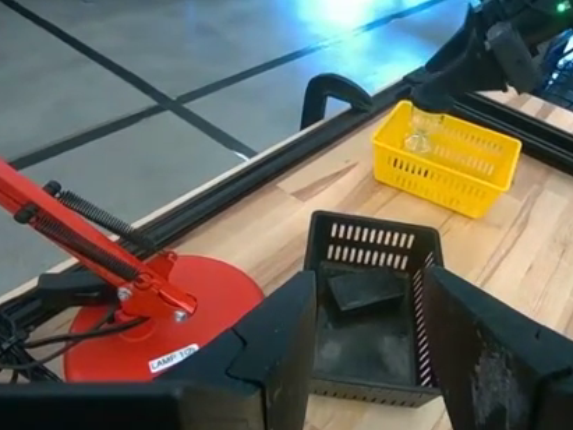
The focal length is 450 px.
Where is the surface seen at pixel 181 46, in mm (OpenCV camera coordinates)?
(-616, -1004, 2751)

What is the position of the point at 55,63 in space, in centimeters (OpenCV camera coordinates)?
(-121.1, -79.9, 249.1)

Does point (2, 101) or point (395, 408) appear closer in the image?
point (395, 408)

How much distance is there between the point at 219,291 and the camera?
0.36 m

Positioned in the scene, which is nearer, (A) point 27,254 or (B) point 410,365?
(B) point 410,365

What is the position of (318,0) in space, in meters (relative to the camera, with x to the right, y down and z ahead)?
(0.260, -1.706, 3.555)

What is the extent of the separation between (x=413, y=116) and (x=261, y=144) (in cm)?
161.2

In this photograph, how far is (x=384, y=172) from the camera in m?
0.50

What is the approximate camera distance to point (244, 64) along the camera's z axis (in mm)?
2646

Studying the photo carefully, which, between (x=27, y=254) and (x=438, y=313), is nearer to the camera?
(x=438, y=313)

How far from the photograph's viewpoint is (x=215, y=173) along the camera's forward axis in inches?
74.43

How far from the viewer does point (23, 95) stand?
88.15 inches

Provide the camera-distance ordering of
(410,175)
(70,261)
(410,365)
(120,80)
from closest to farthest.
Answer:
(410,365) < (70,261) < (410,175) < (120,80)

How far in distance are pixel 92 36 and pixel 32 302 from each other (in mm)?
2806

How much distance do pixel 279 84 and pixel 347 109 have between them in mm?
1988

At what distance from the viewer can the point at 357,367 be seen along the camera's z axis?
0.34 meters

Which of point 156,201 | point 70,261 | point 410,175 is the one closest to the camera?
point 70,261

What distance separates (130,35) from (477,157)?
2756 mm

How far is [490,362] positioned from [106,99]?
95.97 inches

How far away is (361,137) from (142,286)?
1.248 ft

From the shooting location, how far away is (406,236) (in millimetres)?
394

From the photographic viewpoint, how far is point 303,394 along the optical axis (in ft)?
0.28

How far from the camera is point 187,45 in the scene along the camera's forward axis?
2772mm
